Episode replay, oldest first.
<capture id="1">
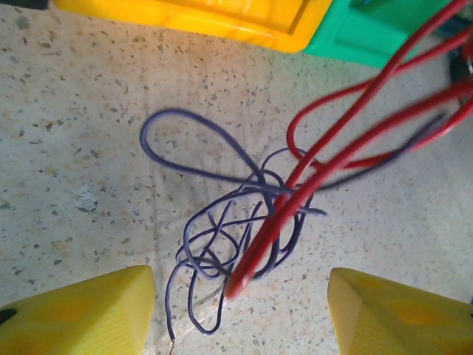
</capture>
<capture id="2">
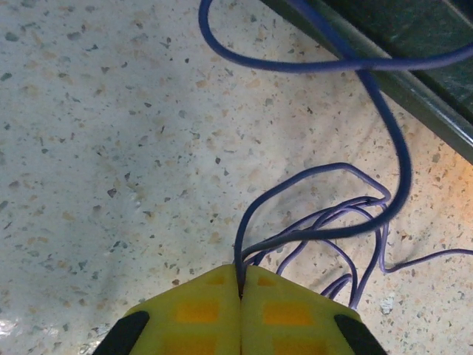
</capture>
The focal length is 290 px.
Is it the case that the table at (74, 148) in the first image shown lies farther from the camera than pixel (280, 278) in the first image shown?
no
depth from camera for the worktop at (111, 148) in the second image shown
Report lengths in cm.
9.2
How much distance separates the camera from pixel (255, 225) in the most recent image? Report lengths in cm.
10.8
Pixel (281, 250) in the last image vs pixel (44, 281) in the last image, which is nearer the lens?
pixel (44, 281) in the last image
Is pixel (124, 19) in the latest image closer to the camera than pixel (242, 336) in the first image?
yes
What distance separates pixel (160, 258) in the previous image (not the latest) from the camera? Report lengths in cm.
13.1
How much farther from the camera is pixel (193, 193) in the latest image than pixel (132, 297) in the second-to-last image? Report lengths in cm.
2.4
